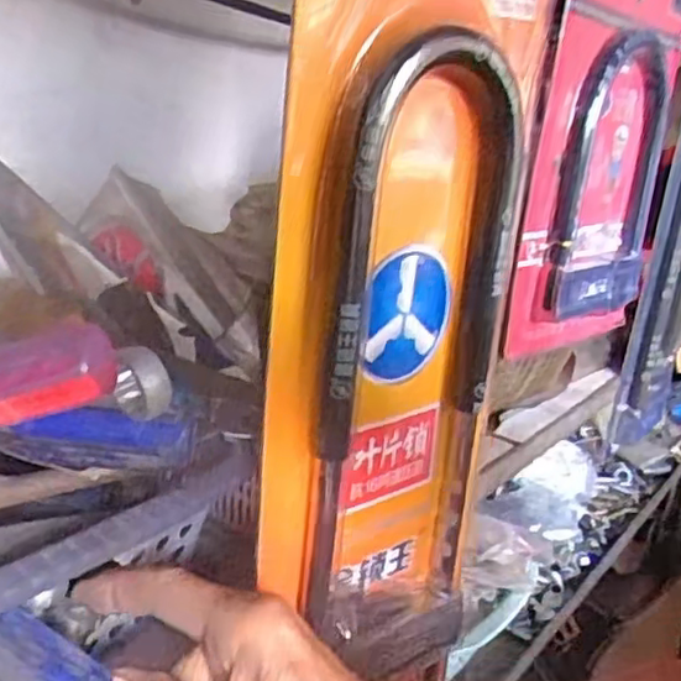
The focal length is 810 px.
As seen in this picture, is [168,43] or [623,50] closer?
[623,50]

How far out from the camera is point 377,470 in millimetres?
375

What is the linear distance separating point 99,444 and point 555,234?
0.337 meters

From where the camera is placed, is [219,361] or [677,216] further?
[677,216]

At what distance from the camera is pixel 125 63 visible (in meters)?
0.687

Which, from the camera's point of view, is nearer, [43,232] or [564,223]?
[43,232]

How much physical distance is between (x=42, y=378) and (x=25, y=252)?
0.722 feet

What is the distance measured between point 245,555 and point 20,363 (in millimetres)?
191

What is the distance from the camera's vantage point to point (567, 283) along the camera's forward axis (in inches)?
21.05

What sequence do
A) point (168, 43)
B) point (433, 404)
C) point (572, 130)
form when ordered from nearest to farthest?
point (433, 404)
point (572, 130)
point (168, 43)

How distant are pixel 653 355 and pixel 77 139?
0.567m

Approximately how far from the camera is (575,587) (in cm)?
92.5

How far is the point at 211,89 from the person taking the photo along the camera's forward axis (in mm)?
760

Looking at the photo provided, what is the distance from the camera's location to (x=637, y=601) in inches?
49.76

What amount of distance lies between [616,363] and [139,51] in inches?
20.71

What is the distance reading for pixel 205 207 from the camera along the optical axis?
0.815m

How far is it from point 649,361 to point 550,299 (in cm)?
31.7

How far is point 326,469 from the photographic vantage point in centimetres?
34.0

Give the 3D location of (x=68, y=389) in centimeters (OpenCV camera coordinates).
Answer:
(-8.8, 1.6, 26.1)

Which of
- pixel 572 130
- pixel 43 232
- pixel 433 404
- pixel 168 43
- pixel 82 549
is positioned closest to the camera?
pixel 82 549

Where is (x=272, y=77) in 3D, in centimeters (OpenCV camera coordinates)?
(-6.9, -26.5, 81.2)

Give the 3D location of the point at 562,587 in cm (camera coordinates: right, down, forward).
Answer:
(24.0, 26.7, 89.5)

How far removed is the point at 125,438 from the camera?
29.1cm
